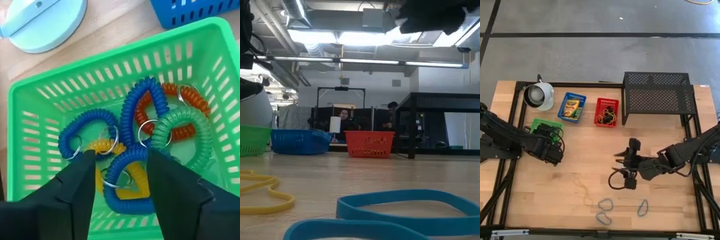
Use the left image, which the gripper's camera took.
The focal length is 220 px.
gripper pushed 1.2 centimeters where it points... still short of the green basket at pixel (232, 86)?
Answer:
yes
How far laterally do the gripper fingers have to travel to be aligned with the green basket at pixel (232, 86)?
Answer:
6.3 centimeters right
